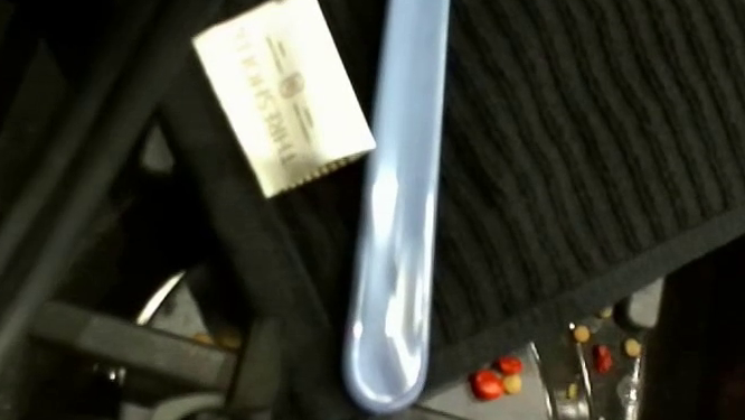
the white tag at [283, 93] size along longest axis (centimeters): 4
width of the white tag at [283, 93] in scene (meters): 0.03
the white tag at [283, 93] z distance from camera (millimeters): 183
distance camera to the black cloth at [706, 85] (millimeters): 206
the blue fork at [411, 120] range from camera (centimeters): 18
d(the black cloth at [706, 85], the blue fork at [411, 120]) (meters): 0.08
